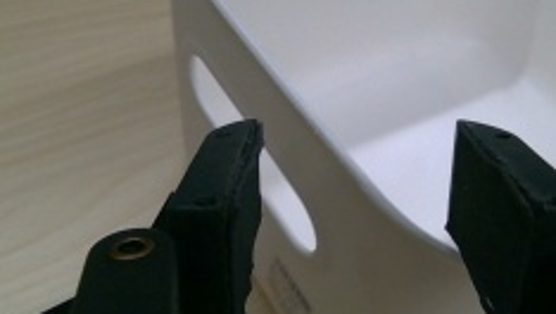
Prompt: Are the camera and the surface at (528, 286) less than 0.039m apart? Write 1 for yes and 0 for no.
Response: 0

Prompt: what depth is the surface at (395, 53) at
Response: Roughly 0.344m.

